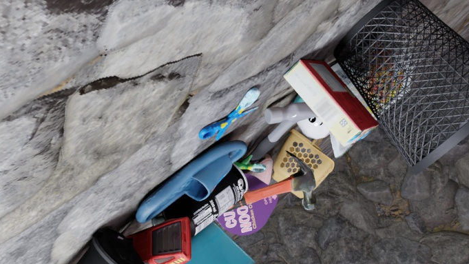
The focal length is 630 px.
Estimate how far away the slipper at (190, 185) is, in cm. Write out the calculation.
Opposite edges: (140, 223), (245, 144)
Physical size across the view ≈ 21.3 cm
Size in the image = sqrt((245 - 140)^2 + (223 - 144)^2) = 131 px
Depth = focal length * physical size / size in the image = 630 * 21.3 / 131 = 102.4 cm
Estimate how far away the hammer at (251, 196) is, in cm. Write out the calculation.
Opposite edges: (151, 220), (313, 191)
Physical size across the view ≈ 31.6 cm
Size in the image = sqrt((313 - 151)^2 + (220 - 191)^2) = 165 px
Depth = focal length * physical size / size in the image = 630 * 31.6 / 165 = 120.7 cm
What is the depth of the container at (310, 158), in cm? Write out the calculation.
Opposite edges: (280, 149), (328, 175)
Physical size across the view ≈ 13.1 cm
Size in the image = sqrt((328 - 280)^2 + (175 - 149)^2) = 55 px
Depth = focal length * physical size / size in the image = 630 * 13.1 / 55 = 150.1 cm
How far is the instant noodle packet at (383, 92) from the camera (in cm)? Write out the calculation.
Opposite edges: (404, 71), (330, 147)
Physical size across the view ≈ 19.5 cm
Size in the image = sqrt((404 - 330)^2 + (147 - 71)^2) = 106 px
Depth = focal length * physical size / size in the image = 630 * 19.5 / 106 = 115.9 cm
